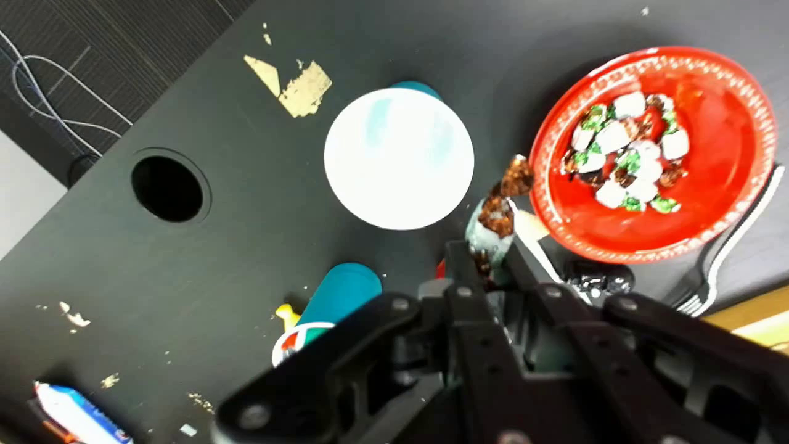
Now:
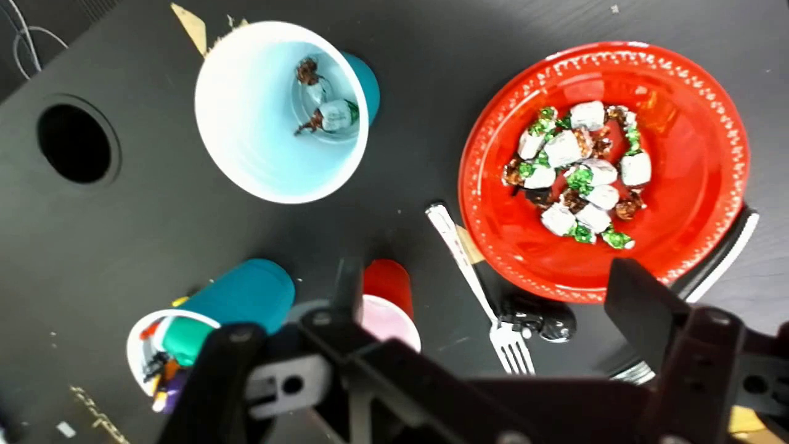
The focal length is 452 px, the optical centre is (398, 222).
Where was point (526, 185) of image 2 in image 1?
[581, 170]
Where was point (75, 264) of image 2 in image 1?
[179, 291]
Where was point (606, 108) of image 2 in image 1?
[646, 98]
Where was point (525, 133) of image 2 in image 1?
[578, 129]
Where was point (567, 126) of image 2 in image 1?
[612, 116]
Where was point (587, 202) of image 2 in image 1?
[635, 177]
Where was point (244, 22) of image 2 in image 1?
[313, 65]
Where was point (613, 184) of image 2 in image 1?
[656, 159]
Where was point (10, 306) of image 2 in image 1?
[123, 334]
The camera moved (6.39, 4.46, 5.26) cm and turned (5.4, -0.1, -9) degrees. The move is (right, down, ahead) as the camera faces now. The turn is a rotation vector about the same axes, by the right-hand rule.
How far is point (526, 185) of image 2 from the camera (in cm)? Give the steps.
In image 1: (581, 170)
Lens distortion: small
Corrected for the turn = (581, 170) rotated by (-5.4, 0.1, 9) degrees = (584, 242)
Shift in x = 584 − 526 = 58 px
Pixels from centre = 584 − 398 = 186 px
Depth = (focal length × move right − pixels from centre × move ahead) / shift = (452 × 6.39 − 186 × 5.26) / 58 = (2888.28 − 978.36) / 58 = 1909.92 / 58 = 32.9 cm
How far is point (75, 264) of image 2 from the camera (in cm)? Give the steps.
In image 1: (179, 291)
Lens distortion: small
Corrected for the turn = (179, 291) rotated by (-5.4, 0.1, 9) degrees = (165, 299)
Shift in x = 165 − 75 = 90 px
Pixels from centre = 165 − 398 = -233 px
Depth = (focal length × move right − pixels from centre × move ahead) / shift = (452 × 6.39 − (-233) × 5.26) / 90 = (2888.28 − (-1225.58)) / 90 = 4113.86 / 90 = 45.7 cm
